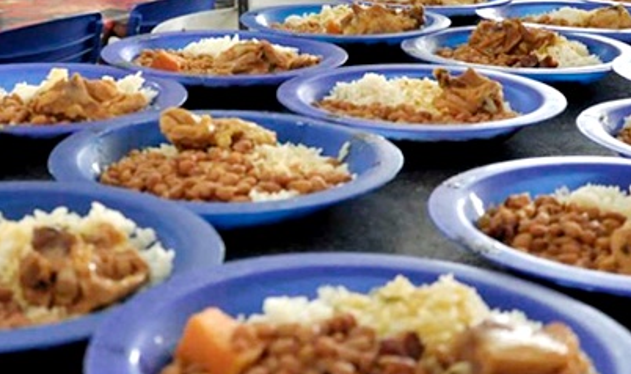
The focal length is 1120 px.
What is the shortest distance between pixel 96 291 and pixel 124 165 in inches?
17.7

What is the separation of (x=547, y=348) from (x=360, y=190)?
0.49 meters

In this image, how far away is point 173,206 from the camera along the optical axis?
4.12 ft

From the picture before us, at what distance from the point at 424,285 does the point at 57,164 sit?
1.87ft

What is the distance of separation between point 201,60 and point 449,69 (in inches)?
17.9

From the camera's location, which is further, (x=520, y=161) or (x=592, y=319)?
(x=520, y=161)

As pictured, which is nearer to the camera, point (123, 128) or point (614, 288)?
point (614, 288)

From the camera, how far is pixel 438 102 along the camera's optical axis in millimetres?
1759

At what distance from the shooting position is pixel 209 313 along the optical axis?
99 cm

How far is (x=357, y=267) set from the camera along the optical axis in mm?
1112

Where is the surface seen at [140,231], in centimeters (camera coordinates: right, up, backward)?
(-19, -5, -122)

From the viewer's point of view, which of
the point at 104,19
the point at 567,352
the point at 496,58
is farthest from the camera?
the point at 104,19

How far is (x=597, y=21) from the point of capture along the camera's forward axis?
2456mm

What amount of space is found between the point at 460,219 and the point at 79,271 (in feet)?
1.41

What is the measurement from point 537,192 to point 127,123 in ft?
1.91

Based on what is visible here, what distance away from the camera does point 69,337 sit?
97cm

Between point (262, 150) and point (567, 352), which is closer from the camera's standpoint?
point (567, 352)

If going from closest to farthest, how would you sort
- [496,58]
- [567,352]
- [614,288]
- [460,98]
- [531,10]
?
[567,352] < [614,288] < [460,98] < [496,58] < [531,10]

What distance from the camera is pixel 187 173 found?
142 cm

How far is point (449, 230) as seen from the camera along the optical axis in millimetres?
1213

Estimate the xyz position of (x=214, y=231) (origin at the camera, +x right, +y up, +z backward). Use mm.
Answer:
(-107, -47, -1198)

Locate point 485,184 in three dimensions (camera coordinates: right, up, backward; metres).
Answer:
(0.21, 0.00, -1.39)

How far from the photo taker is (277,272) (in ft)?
3.59
